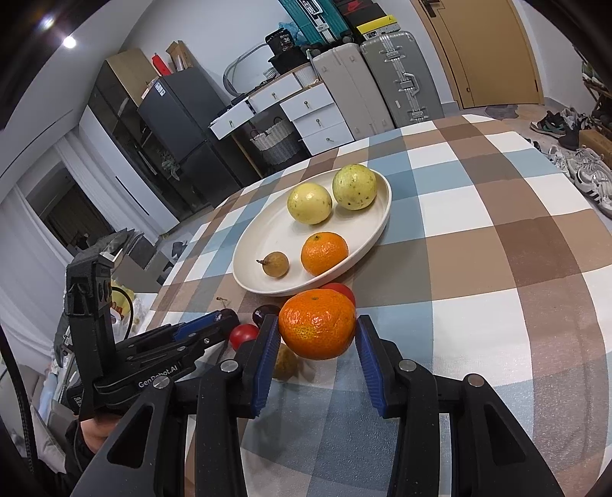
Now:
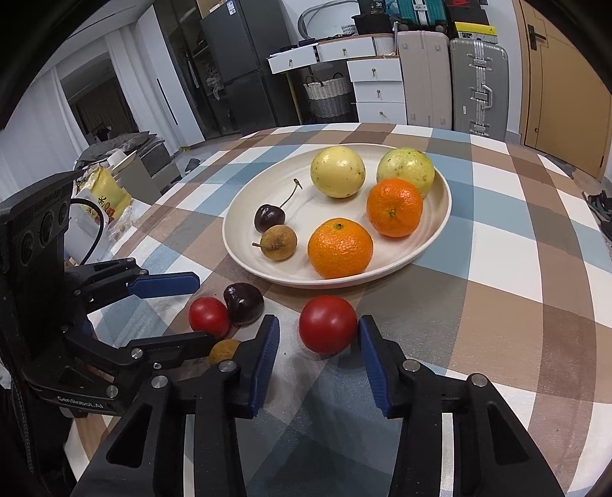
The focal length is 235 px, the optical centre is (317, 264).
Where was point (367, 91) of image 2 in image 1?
[308, 124]
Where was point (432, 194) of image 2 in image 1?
[379, 191]
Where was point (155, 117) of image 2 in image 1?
[126, 213]
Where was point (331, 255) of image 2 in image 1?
[318, 258]
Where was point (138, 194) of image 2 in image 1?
[139, 288]
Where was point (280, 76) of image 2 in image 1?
[226, 139]
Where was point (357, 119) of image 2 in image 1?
[308, 154]
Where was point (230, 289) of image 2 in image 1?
[256, 312]
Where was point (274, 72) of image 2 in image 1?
[219, 137]
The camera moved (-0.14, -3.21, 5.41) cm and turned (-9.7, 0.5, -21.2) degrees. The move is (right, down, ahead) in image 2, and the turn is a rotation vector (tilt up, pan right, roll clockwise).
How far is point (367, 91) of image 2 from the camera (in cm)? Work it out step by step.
In image 1: (308, 124)
Lens distortion: too large to triangulate
Depth by eye ≈ 130.4 cm
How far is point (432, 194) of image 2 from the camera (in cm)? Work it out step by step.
In image 1: (379, 191)
Lens distortion: too large to triangulate
Depth by eye ≈ 19.2 cm
